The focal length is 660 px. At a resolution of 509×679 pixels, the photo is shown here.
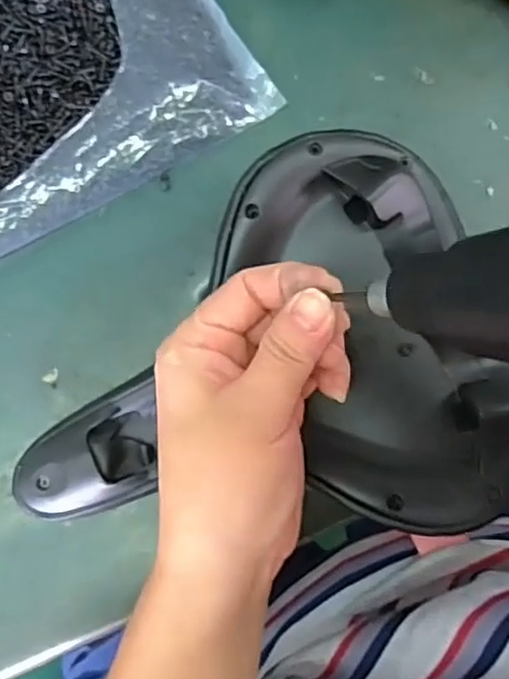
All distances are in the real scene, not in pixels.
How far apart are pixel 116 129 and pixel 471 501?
0.266 m

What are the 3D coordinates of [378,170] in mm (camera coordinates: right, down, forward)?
(57, -82, 318)

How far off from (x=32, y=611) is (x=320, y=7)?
382mm

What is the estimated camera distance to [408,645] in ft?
0.950

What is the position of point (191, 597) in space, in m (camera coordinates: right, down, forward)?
(-0.024, 0.092, 0.244)

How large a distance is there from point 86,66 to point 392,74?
0.585 feet

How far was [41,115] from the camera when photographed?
0.372 metres

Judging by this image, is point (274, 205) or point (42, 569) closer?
point (274, 205)

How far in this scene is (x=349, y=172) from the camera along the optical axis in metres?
0.316

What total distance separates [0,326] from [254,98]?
7.90 inches

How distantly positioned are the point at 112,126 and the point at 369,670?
0.302 metres

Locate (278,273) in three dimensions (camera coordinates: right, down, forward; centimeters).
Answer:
(0.8, -2.7, 25.6)

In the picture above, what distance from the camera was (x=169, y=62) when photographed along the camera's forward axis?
367 mm

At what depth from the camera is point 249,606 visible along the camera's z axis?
0.838 feet

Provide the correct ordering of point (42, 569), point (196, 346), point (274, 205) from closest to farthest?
point (196, 346) → point (274, 205) → point (42, 569)

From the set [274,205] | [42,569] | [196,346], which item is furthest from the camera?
[42,569]

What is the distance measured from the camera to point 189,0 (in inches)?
14.64

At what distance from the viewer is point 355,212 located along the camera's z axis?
32.5 centimetres

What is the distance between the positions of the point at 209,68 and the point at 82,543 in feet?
0.916

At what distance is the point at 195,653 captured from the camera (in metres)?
0.248

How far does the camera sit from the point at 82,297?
1.251 feet
